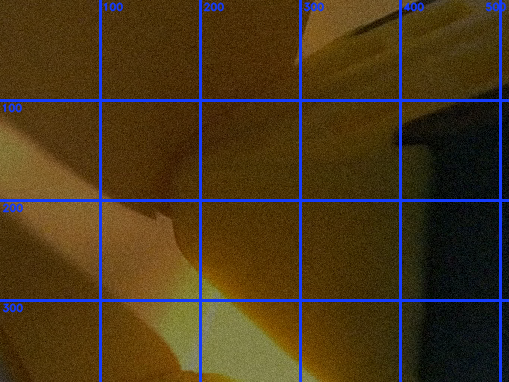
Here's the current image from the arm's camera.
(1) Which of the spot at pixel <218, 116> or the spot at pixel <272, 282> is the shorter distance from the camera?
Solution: The spot at pixel <272, 282>
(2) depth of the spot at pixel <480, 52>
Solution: 67 mm
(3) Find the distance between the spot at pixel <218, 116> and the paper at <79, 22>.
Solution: 26 mm
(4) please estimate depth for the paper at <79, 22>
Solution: 75 mm
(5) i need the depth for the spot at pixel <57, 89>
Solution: 74 mm
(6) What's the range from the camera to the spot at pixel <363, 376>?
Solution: 65 mm
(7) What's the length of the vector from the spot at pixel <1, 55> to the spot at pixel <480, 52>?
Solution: 55 mm
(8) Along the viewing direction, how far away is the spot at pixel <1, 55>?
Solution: 68 mm
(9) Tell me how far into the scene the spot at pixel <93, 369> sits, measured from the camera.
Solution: 83 mm
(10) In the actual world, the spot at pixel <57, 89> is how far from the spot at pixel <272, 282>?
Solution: 37 mm
